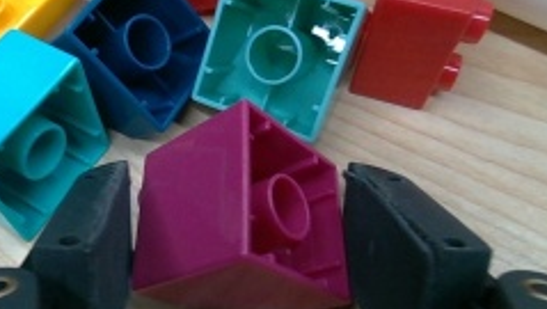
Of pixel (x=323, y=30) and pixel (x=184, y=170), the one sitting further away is pixel (x=323, y=30).
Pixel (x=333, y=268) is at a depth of 9 cm.
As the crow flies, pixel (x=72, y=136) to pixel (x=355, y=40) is 7 cm.
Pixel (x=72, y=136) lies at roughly 11 cm from the camera.
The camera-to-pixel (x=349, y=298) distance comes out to 10 cm.
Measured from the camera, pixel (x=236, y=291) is 8 cm away.
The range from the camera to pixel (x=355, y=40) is 12 cm.
